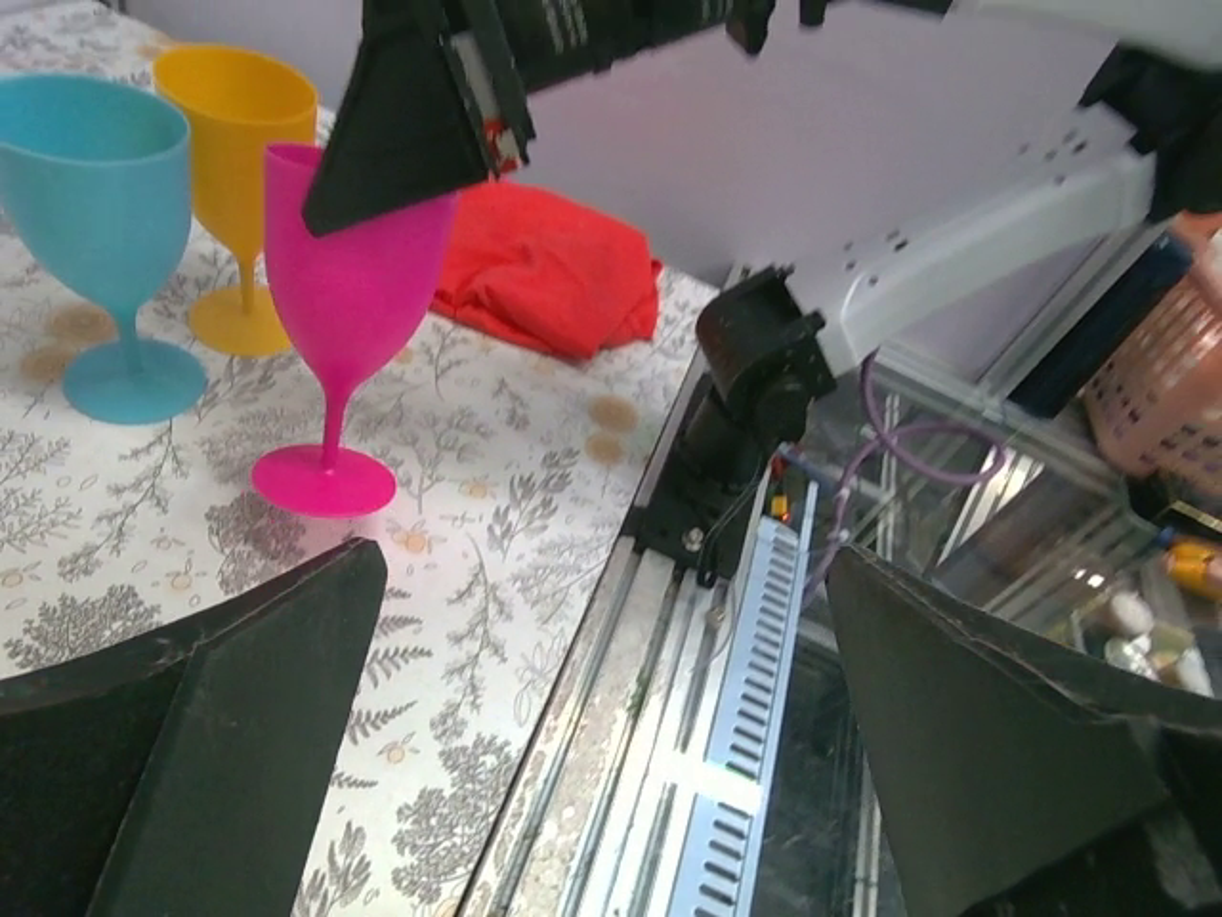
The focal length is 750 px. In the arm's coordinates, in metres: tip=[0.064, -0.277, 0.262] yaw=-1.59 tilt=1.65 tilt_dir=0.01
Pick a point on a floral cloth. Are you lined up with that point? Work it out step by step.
Floral cloth: pixel (138, 526)
Where the gripper would land if lowered vertically: (427, 901)
Gap right in the picture ≈ -0.182 m
Gap up in the picture ≈ 0.164 m
Picture right, in the arm's axes = (cos(yaw), sin(yaw)) = (cos(-1.59), sin(-1.59)) = (-0.019, -1.000)
Picture up, in the arm's axes = (-sin(yaw), cos(yaw)) = (1.000, -0.019)
Move = gap right × picture right + gap up × picture up = -0.182 × (-0.019, -1.000) + 0.164 × (1.000, -0.019) = (0.167, 0.179) m
Goal = tip + move = (0.064, -0.277) + (0.167, 0.179) = (0.231, -0.098) m
Length of the move = √(0.167² + 0.179²) = 0.245 m
Lined up (within 0.02 m)? 0.245 ≥ 0.02, so no
